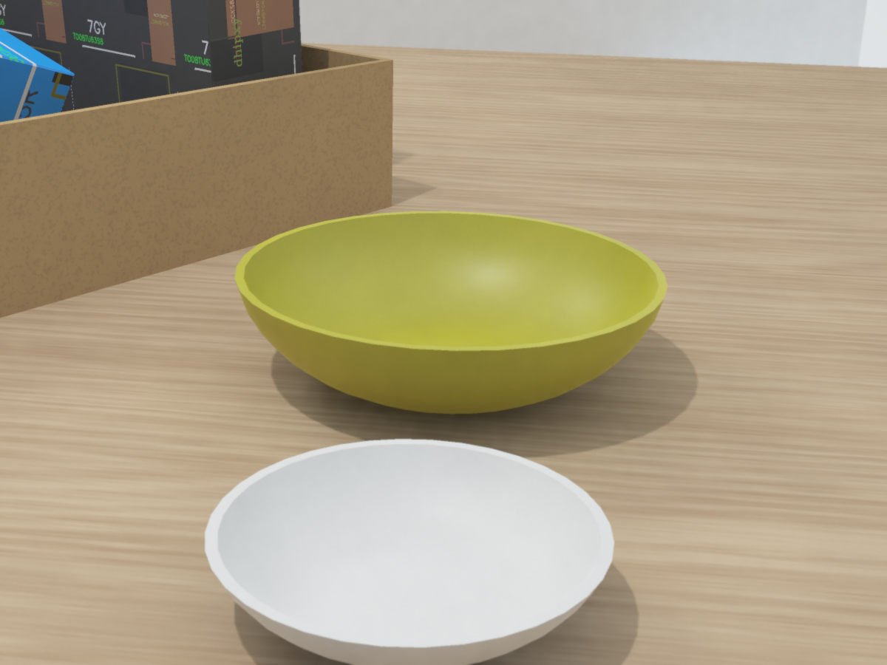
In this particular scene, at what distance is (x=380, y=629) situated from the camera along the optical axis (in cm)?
31.3

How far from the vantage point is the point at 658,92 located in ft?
3.22

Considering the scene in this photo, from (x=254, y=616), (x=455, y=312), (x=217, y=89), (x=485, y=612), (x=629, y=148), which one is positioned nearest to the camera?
(x=254, y=616)

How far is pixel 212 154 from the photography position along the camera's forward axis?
0.57m

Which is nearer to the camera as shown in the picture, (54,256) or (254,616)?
(254,616)

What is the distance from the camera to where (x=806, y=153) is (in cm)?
80.7

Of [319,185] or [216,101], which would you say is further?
[319,185]

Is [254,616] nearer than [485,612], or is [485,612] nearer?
[254,616]

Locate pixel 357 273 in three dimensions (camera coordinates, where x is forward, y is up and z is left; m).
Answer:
(0.509, 0.023, 0.034)

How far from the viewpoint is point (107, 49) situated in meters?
0.65

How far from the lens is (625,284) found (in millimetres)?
479

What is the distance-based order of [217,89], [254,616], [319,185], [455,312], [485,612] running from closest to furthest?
[254,616] → [485,612] → [455,312] → [217,89] → [319,185]

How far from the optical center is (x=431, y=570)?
13.31 inches

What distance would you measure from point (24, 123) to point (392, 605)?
27.1cm

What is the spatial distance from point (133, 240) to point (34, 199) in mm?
53

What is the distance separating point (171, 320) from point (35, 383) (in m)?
0.07

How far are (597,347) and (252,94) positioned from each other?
24.7 cm

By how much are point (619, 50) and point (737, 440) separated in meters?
4.71

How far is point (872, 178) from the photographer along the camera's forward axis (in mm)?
752

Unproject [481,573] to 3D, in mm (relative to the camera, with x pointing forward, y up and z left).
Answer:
(337, -62, -10)

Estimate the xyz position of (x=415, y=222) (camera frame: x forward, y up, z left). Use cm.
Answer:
(52.1, 4.4, 1.1)

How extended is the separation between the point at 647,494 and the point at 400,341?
0.13 m

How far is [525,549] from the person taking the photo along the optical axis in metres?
0.34
